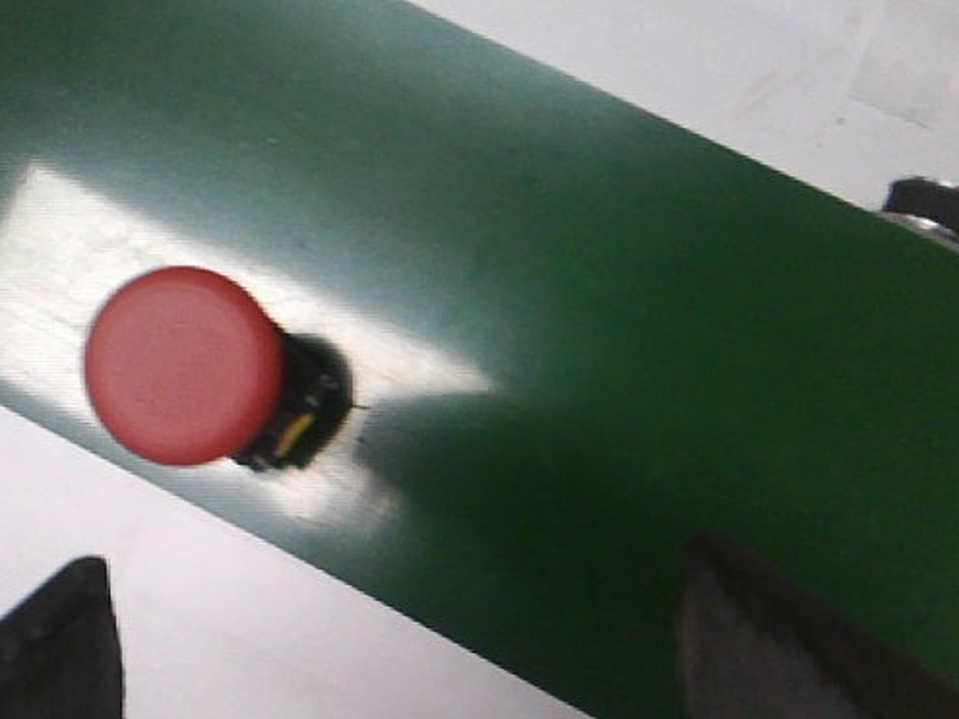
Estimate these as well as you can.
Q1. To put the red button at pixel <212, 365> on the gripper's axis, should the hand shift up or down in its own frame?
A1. up

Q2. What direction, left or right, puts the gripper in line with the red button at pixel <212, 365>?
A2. left

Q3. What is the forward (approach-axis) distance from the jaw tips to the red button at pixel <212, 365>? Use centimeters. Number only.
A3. 1

